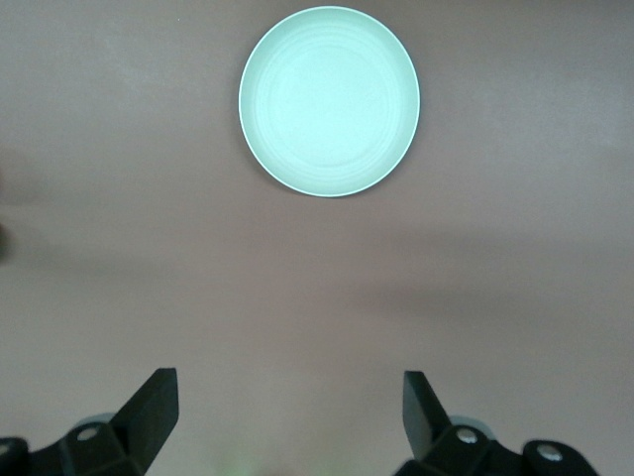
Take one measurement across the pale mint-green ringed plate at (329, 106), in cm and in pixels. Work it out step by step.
Physical size ≈ 22.4 cm
Opposite edges: (239, 101), (419, 101)
Size in pixels = 419 - 239 = 180 px
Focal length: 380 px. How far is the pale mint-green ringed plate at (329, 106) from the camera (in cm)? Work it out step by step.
Depth = focal length × physical size / size in pixels = 380 × 22.4 / 180 = 47.3 cm
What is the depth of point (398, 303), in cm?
56.8
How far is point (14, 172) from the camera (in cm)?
51.2
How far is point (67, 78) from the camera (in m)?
0.483
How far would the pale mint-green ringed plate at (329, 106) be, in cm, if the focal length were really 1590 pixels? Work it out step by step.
Depth = focal length × physical size / size in pixels = 1590 × 22.4 / 180 = 197.9 cm
